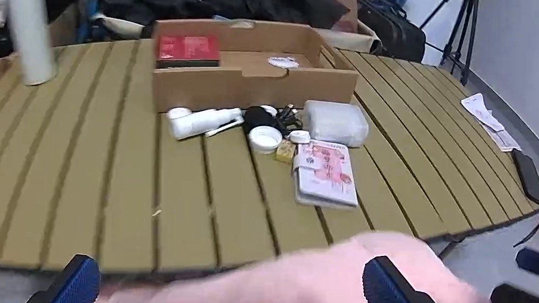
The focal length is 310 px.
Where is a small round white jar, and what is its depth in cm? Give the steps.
Position in the image: (265, 139)
Opposite edges: (249, 140), (282, 140)
Span in the image = 282 - 249 = 33 px
Actual span ≈ 4.4 cm
Distance from the camera = focal length × actual span / span in the image = 310 × 4.4 / 33 = 41.3 cm
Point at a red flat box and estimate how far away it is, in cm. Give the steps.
Position in the image: (189, 48)
Opposite edges: (155, 51), (219, 51)
Span in the image = 219 - 155 = 64 px
Actual span ≈ 11.0 cm
Distance from the camera = focal length × actual span / span in the image = 310 × 11.0 / 64 = 53.3 cm
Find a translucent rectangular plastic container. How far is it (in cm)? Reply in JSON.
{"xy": [336, 123], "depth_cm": 40.6}
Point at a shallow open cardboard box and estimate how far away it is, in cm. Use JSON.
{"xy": [258, 78], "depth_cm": 42.7}
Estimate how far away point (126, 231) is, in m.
0.300
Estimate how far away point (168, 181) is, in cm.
35.2
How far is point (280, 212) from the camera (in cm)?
33.6
